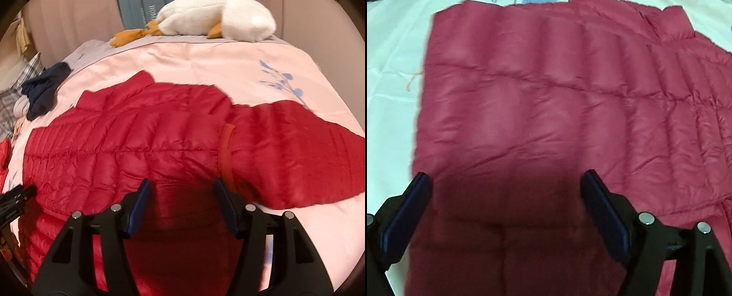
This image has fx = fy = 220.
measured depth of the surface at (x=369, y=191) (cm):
12
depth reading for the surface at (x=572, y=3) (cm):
22
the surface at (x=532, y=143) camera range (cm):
12
